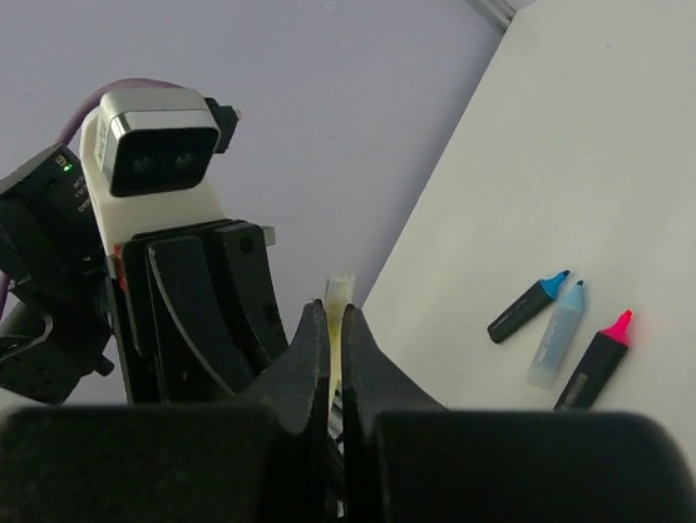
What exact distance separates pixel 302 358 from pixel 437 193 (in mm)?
677

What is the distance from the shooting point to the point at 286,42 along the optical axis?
73.2cm

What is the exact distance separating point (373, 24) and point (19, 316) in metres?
0.689

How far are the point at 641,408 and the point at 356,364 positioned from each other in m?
0.331

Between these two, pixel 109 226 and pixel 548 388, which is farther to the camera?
pixel 548 388

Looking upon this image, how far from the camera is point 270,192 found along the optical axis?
2.423 ft

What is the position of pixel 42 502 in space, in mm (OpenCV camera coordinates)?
(-19, 15, 30)

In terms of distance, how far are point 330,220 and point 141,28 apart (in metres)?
0.377

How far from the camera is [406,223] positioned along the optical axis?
2.600 feet

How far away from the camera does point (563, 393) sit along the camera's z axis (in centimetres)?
39.0

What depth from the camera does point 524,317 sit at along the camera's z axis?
47.1 centimetres

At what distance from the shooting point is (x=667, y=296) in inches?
14.57

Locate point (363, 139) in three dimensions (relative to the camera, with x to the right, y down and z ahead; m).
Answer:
(0.024, -0.197, 0.794)

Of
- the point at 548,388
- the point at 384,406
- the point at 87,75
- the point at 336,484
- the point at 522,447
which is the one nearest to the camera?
the point at 522,447

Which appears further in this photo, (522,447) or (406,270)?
(406,270)

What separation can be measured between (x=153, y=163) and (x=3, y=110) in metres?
0.555

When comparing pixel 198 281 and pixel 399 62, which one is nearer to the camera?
pixel 198 281

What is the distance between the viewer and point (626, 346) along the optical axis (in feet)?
1.212

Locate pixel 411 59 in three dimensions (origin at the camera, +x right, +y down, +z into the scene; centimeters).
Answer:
(10.7, -33.8, 81.8)

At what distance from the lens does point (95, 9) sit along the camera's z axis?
62.9cm

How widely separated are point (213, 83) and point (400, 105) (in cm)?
30.4

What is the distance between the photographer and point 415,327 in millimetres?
625

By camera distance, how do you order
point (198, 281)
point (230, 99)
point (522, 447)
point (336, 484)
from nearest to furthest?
point (522, 447)
point (336, 484)
point (198, 281)
point (230, 99)
